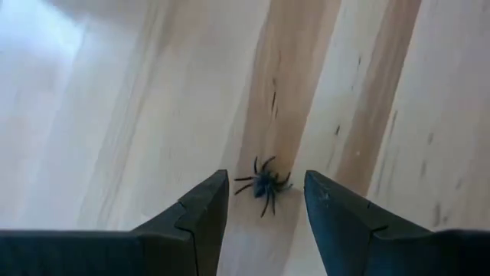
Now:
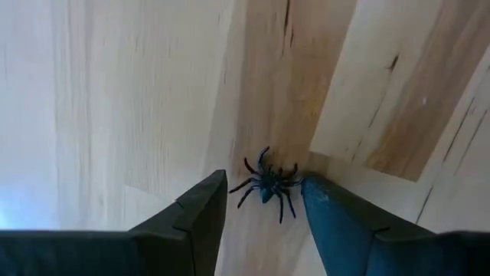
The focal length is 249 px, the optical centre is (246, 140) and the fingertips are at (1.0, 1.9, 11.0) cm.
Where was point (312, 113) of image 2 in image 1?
[289, 160]
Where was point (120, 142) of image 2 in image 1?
[147, 175]
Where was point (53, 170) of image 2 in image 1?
[84, 197]
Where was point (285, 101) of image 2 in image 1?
[272, 150]
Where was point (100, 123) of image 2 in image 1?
[135, 161]
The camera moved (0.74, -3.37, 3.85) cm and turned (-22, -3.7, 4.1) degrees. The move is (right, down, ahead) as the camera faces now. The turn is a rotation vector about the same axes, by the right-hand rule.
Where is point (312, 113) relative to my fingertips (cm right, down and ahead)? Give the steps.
In image 1: (289, 160)
Lens distortion: small
Corrected for the turn = (289, 160) rotated by (22, 3.7, -4.1) degrees = (306, 58)
Disparity in y = 58 − 113 = -55 px
Pixels from centre = 58 − 140 = -82 px
Depth = (focal length × move down − pixels from centre × move ahead) ÷ disparity = (249 × (-3.37) − (-82) × 3.85) ÷ (-55) = (-839.13 − (-315.7)) ÷ (-55) = -523.43 ÷ (-55) = 9.5 cm
Right of the camera = (x − centre x) × depth ÷ focal length = (312 − 246) × 9.5 ÷ 249 = 2.5 cm
Down from the camera = (y − centre y) × depth ÷ focal length = (113 − 140) × 9.5 ÷ 249 = -1.0 cm
Offset = (right, down, depth) − fingertips = (2.5, -1.0, 9.5) − (1.0, 1.9, 11.0) = (1.5, -2.9, -1.5) cm
Between the fingers? no
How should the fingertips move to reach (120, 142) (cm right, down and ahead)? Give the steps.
In image 1: (147, 175)
Lens distortion: small
Corrected for the turn = (147, 175) rotated by (22, 3.7, -4.1) degrees = (163, 85)
Disparity in y = 85 − 142 = -57 px
Pixels from centre = 85 − 140 = -55 px
Depth = (focal length × move down − pixels from centre × move ahead) ÷ disparity = (249 × (-3.37) − (-55) × 3.85) ÷ (-57) = (-839.13 − (-211.75)) ÷ (-57) = -627.38 ÷ (-57) = 11.0 cm
Right of the camera = (x − centre x) × depth ÷ focal length = (120 − 246) × 11.0 ÷ 249 = -5.6 cm
Down from the camera = (y − centre y) × depth ÷ focal length = (142 − 140) × 11.0 ÷ 249 = 0.1 cm
Offset = (right, down, depth) − fingertips = (-5.6, 0.1, 11.0) − (1.0, 1.9, 11.0) = (-6.6, -1.8, 0.0) cm
Between the fingers? no
